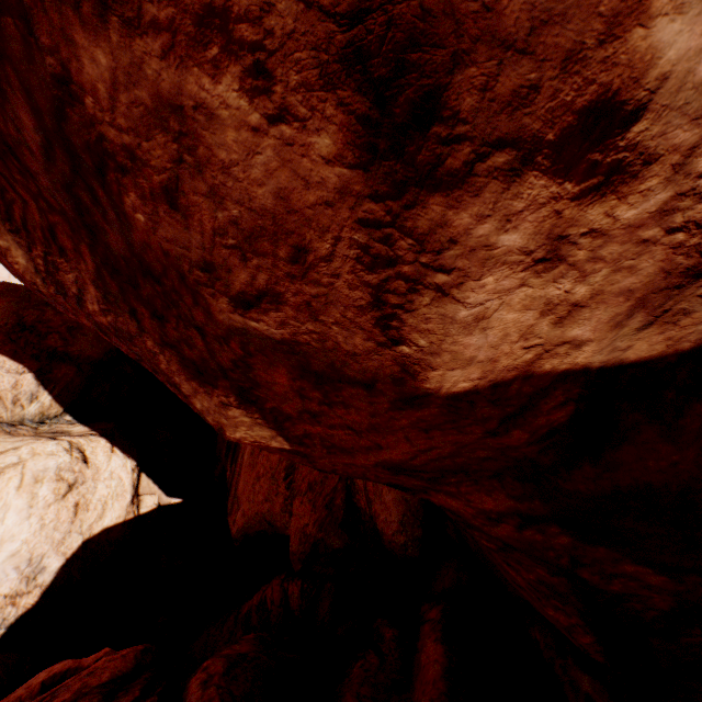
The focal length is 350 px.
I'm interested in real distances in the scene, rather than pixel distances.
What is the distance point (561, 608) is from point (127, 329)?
4035 millimetres

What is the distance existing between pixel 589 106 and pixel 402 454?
1.91 meters

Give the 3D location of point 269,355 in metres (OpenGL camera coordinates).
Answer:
(-0.43, -0.03, -1.83)

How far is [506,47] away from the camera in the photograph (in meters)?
0.80

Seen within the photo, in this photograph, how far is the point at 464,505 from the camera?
278 centimetres

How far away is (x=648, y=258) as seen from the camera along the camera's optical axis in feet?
3.71

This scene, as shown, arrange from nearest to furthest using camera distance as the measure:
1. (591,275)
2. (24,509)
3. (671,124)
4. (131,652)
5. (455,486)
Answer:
(671,124) → (591,275) → (455,486) → (131,652) → (24,509)

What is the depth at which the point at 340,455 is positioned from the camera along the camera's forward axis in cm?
281

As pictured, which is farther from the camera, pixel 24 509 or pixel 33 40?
pixel 24 509

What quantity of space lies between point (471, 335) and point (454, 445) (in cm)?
101

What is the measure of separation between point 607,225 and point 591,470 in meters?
1.47

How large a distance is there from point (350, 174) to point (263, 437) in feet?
7.21

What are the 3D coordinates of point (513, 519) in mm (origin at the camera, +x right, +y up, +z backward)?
(1148, -1187, -2475)

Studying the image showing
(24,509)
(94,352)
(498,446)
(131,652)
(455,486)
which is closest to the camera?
(498,446)

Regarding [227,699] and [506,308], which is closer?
[506,308]

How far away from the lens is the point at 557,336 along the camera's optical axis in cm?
135

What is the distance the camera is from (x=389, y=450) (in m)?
2.26

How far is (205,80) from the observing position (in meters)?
1.03

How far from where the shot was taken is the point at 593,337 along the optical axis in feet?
4.50

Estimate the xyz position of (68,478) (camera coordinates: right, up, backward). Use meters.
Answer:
(-6.31, -2.85, -7.84)

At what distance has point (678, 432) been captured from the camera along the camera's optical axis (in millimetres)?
1609

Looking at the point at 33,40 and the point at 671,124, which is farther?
the point at 33,40

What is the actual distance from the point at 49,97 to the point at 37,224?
50.9 inches
